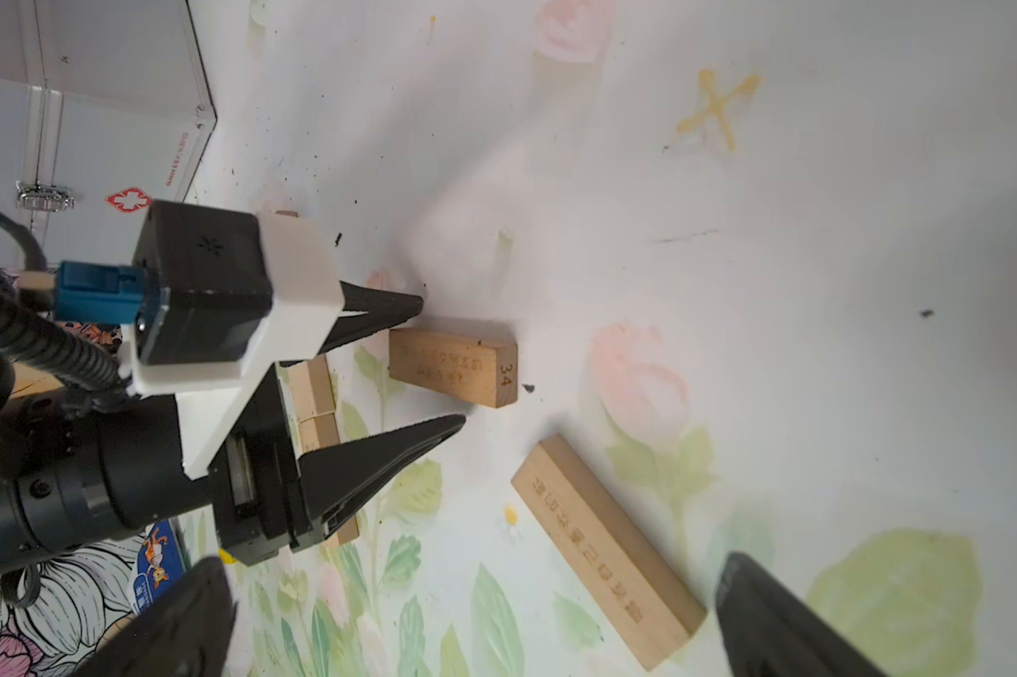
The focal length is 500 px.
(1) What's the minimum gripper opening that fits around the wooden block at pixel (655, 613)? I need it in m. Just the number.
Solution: 0.028
